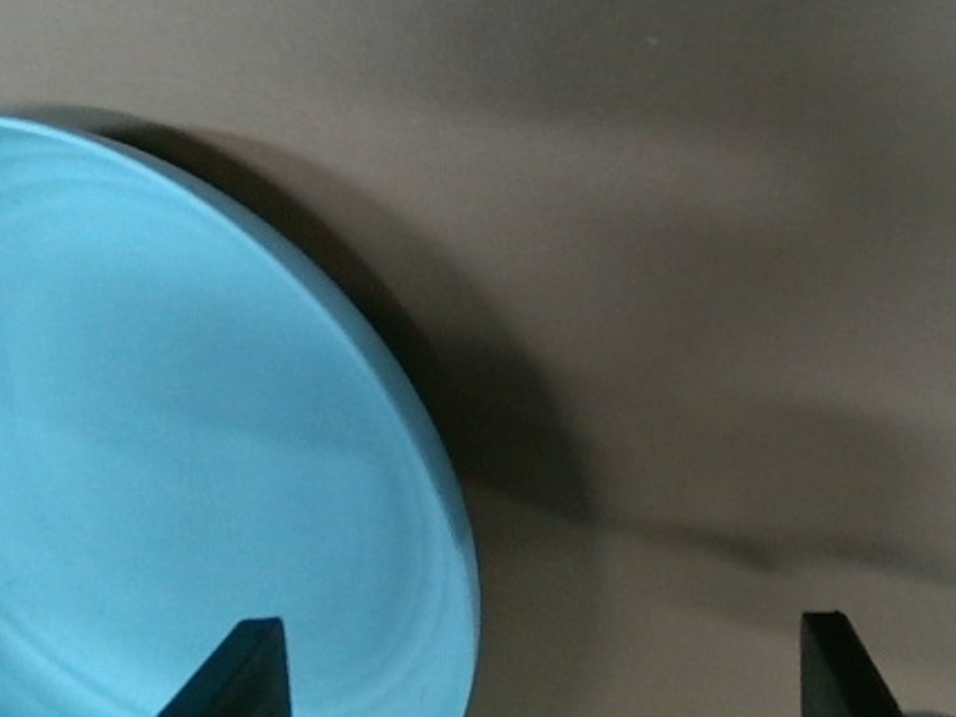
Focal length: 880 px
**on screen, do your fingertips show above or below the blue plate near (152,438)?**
In the picture, the fingertips are below the blue plate near (152,438).

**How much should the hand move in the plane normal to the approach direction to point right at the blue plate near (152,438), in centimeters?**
Shift 10.3 cm left and 2.0 cm up.

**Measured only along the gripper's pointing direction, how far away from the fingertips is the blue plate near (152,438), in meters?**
Something like 0.059 m.

